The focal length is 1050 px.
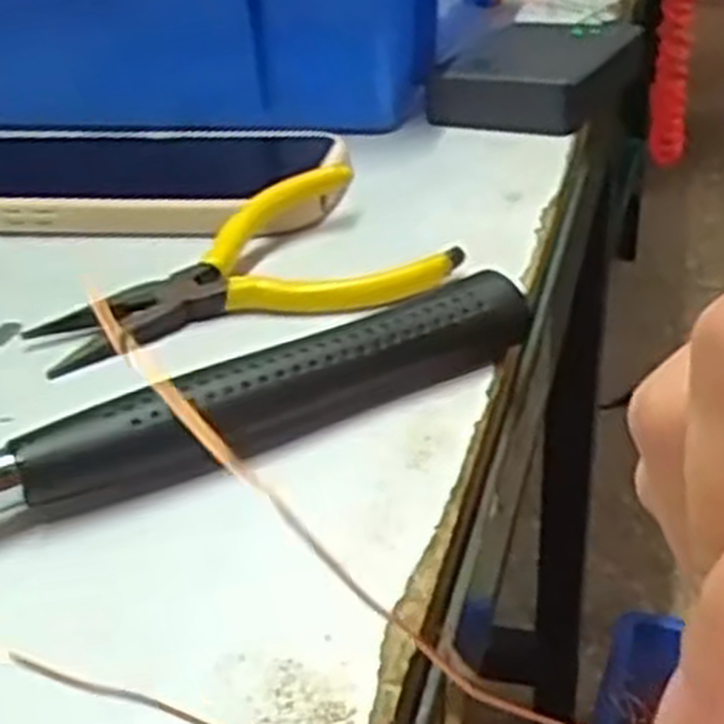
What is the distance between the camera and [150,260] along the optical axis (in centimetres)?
36.7

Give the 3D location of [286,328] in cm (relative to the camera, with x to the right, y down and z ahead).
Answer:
(-2.2, -1.0, 30.6)

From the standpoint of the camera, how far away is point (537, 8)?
26.23 inches

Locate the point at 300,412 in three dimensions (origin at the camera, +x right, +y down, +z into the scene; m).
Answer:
(-0.015, 0.012, 0.247)

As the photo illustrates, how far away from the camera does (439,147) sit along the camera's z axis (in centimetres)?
43.3

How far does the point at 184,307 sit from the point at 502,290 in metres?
0.09

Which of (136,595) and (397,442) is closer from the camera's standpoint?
(136,595)

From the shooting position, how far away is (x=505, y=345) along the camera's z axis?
0.905 feet

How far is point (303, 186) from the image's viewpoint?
35.6 centimetres

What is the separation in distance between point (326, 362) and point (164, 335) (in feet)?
0.24

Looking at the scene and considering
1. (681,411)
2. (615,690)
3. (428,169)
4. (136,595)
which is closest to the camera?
(681,411)

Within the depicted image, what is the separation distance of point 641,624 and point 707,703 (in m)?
0.95

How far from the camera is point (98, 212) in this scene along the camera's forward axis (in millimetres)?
364

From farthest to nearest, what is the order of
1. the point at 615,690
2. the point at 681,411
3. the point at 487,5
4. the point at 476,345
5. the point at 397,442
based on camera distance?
the point at 615,690
the point at 487,5
the point at 476,345
the point at 397,442
the point at 681,411

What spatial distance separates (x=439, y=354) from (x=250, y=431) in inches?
2.12

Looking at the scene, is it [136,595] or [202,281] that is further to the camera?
[202,281]

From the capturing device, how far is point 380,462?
23.9cm

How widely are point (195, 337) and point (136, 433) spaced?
0.263 feet

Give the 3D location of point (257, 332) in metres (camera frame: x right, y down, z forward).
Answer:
(-0.030, -0.008, 0.306)

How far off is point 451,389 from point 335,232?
0.384 feet

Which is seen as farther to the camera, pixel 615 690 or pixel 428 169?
pixel 615 690

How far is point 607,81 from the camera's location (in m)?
0.47

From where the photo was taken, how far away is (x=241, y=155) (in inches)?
16.60
